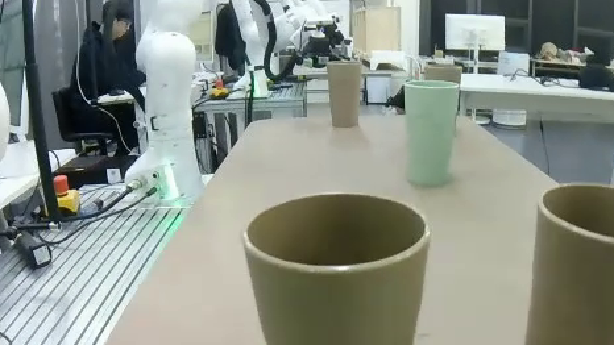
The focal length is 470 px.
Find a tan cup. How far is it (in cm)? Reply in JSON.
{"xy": [334, 333], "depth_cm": 19.2}
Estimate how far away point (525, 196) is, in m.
0.711
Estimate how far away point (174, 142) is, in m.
1.036
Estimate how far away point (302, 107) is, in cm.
271.1
